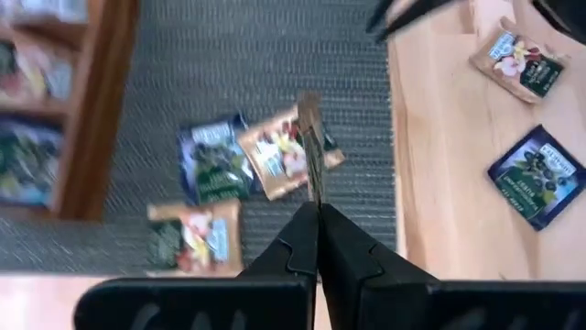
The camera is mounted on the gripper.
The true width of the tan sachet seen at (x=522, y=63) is 7 cm.
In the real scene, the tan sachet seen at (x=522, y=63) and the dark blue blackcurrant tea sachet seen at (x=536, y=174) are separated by 11 cm, point to point.
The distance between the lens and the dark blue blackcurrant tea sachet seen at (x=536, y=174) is 25 cm.
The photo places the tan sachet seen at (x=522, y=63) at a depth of 28 cm.
